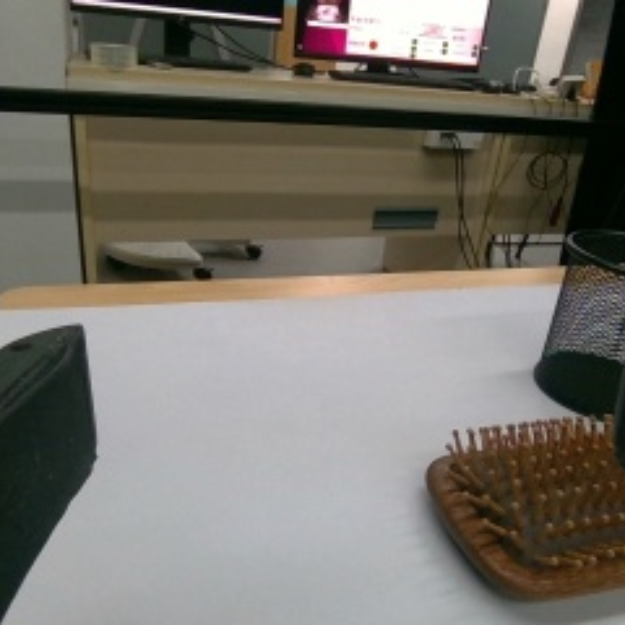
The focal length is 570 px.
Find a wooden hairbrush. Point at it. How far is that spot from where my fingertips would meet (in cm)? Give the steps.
Where the fingertips would meet: pixel (341, 349), depth ≈ 11.4 cm
Wooden hairbrush: pixel (566, 529), depth ≈ 23.0 cm
Ahead = object depth - fingertip depth = 23.0 - 11.4 = 11.6 cm
Right of the fingertips ≈ 10.2 cm
Down from the fingertips ≈ 8.2 cm
Total distance = √(ahead² + right² + down²) = √(11.6² + 10.2² + 8.2²) = 17.5 cm
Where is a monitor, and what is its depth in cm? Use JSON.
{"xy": [386, 35], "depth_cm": 173.8}
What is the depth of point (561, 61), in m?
4.273
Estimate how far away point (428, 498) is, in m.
0.274
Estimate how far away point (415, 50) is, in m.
1.775
